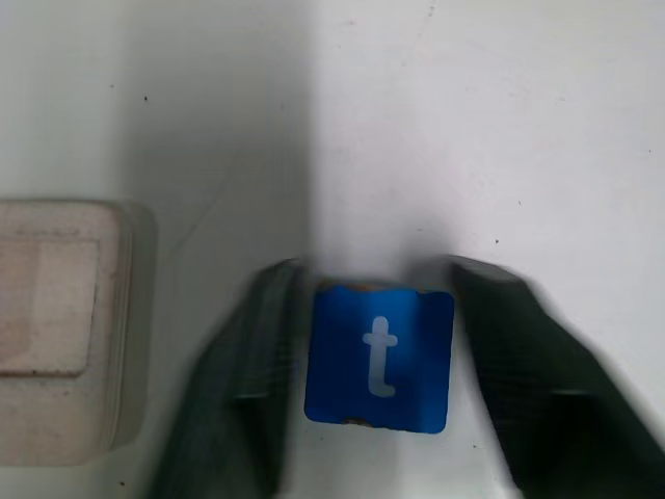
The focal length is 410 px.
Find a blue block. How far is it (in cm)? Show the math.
Location: (379, 347)
Endpoints: (309, 350), (449, 364)
Size in the image = sqrt((449 - 309)^2 + (364 - 350)^2) = 141 px
Real size: about 3.2 cm
Depth = focal length * real size / size in the image = 410 * 3.2 / 141 = 9.3 cm
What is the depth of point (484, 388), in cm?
8.5
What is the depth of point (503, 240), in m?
0.114
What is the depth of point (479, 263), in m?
0.100
